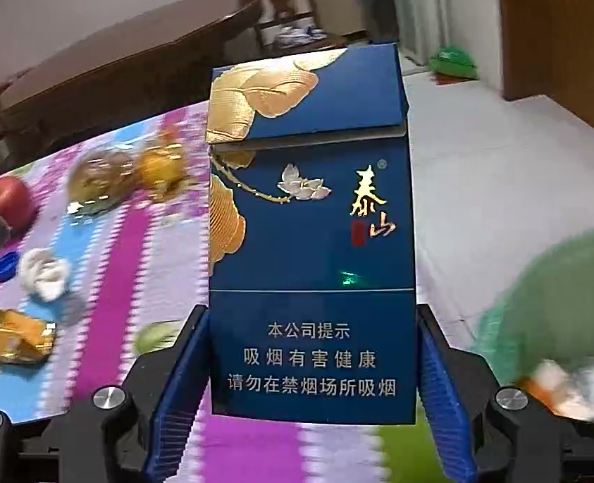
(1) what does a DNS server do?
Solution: It translates domain names into IP addresses so computers can find each other on a network.
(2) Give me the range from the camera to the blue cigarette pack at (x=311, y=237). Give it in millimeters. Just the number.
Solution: 106
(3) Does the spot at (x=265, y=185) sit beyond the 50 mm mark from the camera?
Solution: yes
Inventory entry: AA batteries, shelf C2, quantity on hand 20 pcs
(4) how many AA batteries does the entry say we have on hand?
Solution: The entry lists 20 pcs on hand.
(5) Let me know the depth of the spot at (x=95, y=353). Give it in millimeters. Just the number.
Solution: 296
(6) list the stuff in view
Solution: A blue cigarette pack, gripper jaws, a striped cloth, some small wrapped items, a round red object, a brown table and a green container or bag.
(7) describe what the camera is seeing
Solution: A gripper with black and blue jaws holds up a dark blue cigarette pack with gold decoration and Chinese text, above a colorful striped cloth in a tiled room.
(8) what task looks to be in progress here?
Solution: The gripper seems to be picking up or moving a cigarette pack over the cloth-covered surface.
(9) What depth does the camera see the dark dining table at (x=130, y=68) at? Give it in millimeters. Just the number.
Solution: 1143
